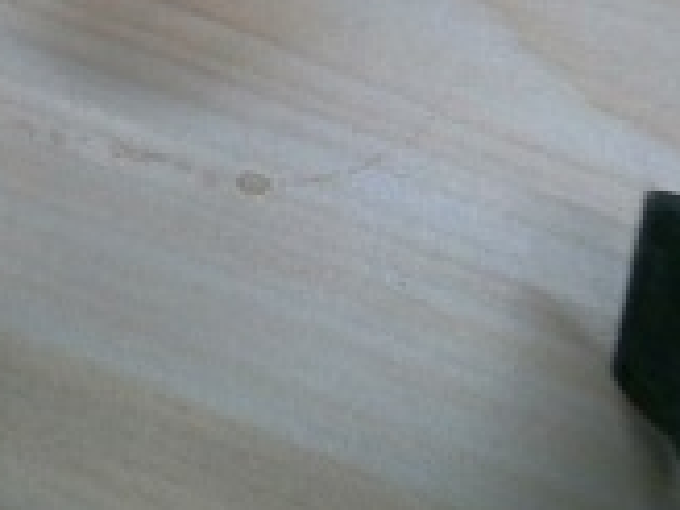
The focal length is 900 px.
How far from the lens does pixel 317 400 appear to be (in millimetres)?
100

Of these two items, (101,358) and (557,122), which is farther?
(557,122)

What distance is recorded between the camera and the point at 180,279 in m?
0.102

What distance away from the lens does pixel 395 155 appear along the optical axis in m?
0.113

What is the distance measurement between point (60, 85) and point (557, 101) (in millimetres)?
62

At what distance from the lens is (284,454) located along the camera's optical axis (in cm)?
9.8

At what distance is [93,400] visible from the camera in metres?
0.095

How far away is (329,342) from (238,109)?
3.0 cm

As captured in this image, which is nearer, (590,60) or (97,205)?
(97,205)

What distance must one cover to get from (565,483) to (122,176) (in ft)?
0.190

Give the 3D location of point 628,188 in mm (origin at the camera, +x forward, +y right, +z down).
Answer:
(117, 33, -8)

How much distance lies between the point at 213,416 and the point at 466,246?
0.117ft

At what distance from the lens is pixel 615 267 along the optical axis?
11.3 centimetres

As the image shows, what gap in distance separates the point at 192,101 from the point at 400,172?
26mm

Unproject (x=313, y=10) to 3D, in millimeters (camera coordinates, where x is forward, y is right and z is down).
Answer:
(118, -4, -32)

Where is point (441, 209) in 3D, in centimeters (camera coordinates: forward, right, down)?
(11.1, 1.1, -0.6)

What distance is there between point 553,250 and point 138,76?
0.053 meters

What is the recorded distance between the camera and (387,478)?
0.099 meters

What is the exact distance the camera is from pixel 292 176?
10.9 centimetres

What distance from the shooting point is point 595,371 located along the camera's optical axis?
0.354 feet
